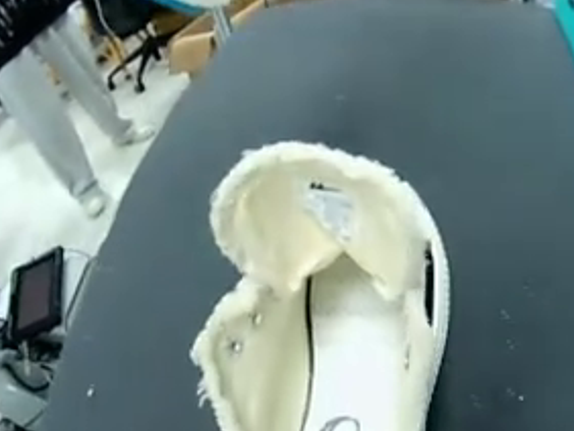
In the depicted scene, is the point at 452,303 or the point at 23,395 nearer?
the point at 452,303

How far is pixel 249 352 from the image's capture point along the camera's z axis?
19.3cm

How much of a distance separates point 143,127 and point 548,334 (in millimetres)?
2095

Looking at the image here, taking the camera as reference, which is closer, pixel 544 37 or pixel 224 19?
pixel 544 37

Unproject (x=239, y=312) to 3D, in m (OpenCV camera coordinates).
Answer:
(-0.022, 0.042, 0.187)

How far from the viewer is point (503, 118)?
0.372 meters

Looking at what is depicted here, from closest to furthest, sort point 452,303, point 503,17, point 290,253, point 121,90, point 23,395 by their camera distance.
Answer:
point 290,253 < point 452,303 < point 503,17 < point 23,395 < point 121,90

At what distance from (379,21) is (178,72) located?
63.10 inches

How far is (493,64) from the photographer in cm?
44.2

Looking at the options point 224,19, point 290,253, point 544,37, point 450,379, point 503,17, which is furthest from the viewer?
point 224,19

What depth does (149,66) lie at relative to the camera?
8.585ft

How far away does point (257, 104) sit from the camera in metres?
0.473

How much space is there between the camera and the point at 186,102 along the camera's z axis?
20.74 inches

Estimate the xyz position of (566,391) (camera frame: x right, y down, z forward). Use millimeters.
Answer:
(168, 98, 200)

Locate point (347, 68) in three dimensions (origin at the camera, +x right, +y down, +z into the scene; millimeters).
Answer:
(60, -178, 485)

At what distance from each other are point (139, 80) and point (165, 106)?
50.6 centimetres

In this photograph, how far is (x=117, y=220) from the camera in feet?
1.355

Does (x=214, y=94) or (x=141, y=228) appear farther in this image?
(x=214, y=94)

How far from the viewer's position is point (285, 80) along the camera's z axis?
0.495m

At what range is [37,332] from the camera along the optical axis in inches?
37.57

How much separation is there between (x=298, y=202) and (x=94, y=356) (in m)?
0.235

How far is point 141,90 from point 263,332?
2483mm

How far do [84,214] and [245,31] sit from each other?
142.0cm
